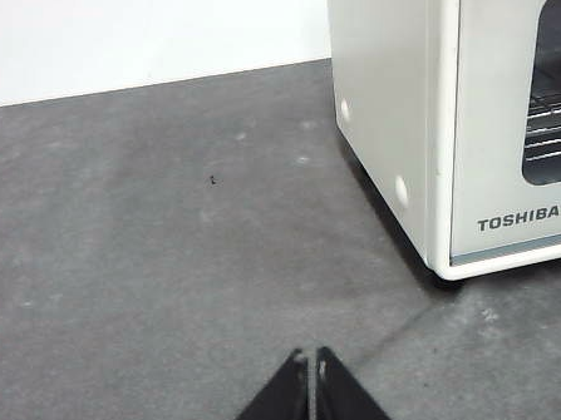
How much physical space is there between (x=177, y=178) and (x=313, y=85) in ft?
0.728

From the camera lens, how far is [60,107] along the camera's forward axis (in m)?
0.661

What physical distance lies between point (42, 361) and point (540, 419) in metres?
0.245

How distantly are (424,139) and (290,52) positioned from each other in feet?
1.524

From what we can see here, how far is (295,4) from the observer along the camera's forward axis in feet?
2.155

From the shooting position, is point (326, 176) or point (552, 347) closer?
point (552, 347)

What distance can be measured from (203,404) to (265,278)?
3.73 inches

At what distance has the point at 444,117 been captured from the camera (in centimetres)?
23.3

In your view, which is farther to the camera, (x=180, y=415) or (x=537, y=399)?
(x=180, y=415)

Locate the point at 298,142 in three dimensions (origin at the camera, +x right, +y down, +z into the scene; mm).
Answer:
(16, -60, 504)

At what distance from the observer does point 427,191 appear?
0.260 m

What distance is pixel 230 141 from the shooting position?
0.525m

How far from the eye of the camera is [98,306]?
33.9cm

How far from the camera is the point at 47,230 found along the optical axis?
0.427 m

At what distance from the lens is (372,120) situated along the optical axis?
0.339 m

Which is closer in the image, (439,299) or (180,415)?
(180,415)

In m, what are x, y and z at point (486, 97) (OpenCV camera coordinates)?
(0.084, -0.046, 0.231)

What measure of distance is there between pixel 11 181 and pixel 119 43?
22.9 centimetres

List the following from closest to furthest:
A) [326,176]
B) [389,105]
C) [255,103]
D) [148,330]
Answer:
[389,105]
[148,330]
[326,176]
[255,103]

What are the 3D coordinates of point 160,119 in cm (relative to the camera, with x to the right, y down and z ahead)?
(-12.2, -9.2, 59.1)

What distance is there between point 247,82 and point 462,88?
45.7 centimetres

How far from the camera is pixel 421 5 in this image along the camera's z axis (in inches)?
8.85

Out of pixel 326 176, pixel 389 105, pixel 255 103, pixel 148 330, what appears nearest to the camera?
pixel 389 105
